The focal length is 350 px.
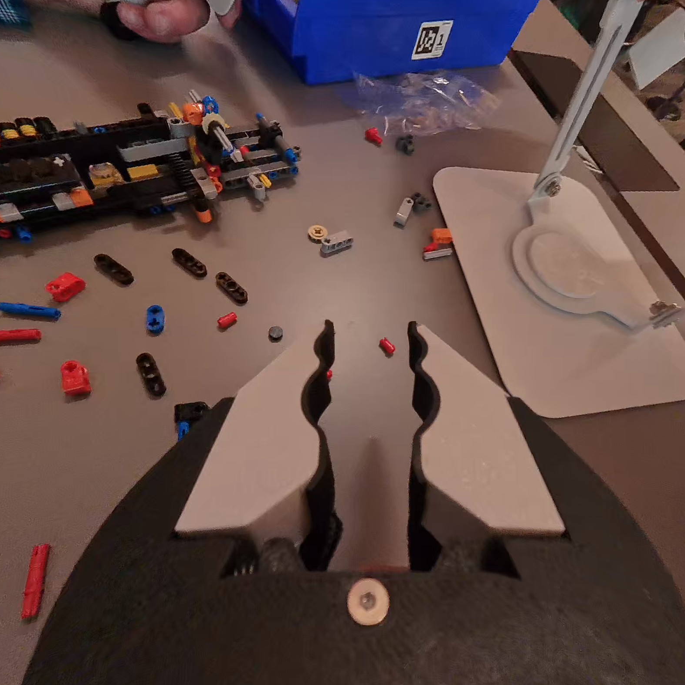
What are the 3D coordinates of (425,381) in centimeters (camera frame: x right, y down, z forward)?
(2.5, 1.1, 9.9)

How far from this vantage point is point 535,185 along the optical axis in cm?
28.3

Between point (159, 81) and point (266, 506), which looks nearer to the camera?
point (266, 506)

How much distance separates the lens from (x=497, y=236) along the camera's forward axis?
272 millimetres

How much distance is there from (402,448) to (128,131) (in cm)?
23.7

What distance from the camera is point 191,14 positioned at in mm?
295

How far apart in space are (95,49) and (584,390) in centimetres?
44.4

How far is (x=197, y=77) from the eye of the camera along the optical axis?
0.312 m

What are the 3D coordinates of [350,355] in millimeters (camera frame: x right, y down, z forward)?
(6, 8, 207)

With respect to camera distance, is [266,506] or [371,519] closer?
[266,506]

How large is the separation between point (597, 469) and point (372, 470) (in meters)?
0.136

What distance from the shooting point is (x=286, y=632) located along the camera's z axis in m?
0.045

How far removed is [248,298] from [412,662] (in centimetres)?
19.7

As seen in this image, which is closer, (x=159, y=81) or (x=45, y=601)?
(x=45, y=601)

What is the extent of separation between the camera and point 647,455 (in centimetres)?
20.1

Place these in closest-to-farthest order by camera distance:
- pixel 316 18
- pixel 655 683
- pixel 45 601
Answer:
pixel 655 683 < pixel 45 601 < pixel 316 18

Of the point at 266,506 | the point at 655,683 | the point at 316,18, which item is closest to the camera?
the point at 655,683

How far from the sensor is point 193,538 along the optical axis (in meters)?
0.062

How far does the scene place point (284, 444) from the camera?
79mm

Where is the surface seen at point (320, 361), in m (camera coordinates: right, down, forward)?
(-0.006, 0.006, 0.107)

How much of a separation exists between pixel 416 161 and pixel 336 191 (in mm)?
87

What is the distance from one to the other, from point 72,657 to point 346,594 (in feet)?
0.122

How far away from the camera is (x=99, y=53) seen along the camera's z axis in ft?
1.001
